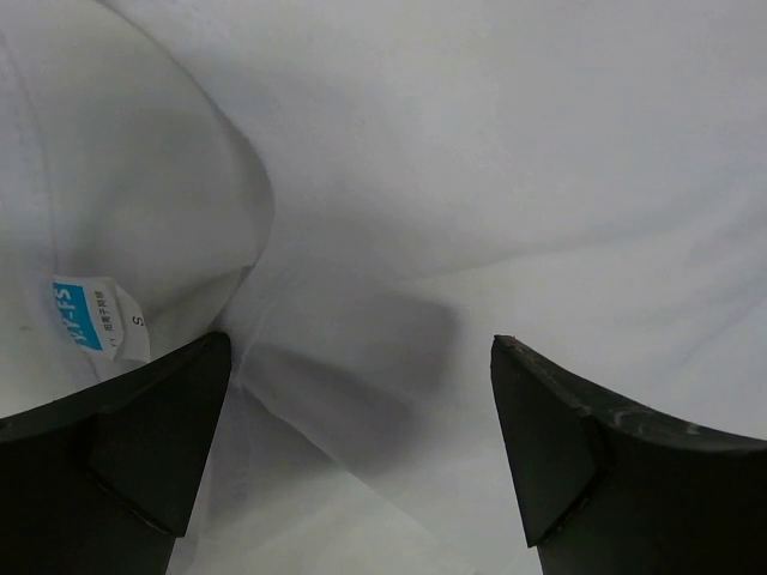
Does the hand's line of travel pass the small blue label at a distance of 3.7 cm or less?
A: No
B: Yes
A
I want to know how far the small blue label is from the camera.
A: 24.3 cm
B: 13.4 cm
B
